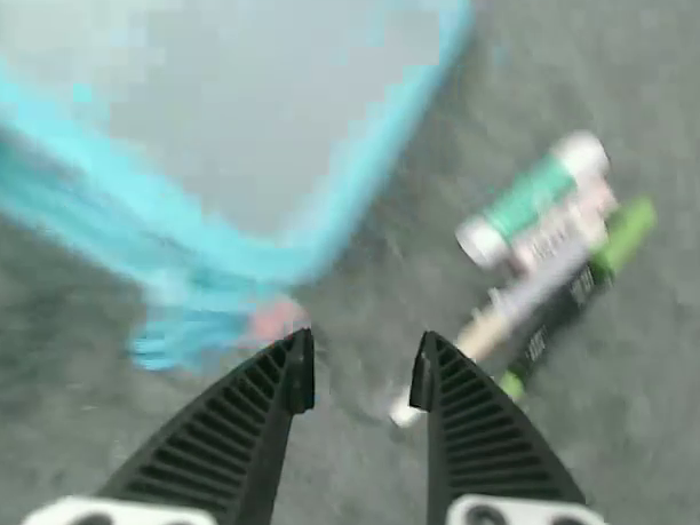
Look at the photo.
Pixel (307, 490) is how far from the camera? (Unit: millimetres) The camera is 243 millimetres from pixel (307, 490).
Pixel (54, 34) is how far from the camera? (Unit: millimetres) The camera is 262 millimetres from pixel (54, 34).
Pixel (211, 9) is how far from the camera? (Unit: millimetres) The camera is 275 millimetres from pixel (211, 9).
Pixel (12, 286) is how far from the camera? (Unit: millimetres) The camera is 242 millimetres from pixel (12, 286).
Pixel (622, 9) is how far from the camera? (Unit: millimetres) The camera is 311 millimetres from pixel (622, 9).
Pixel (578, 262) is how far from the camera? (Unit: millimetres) The camera is 268 millimetres from pixel (578, 262).
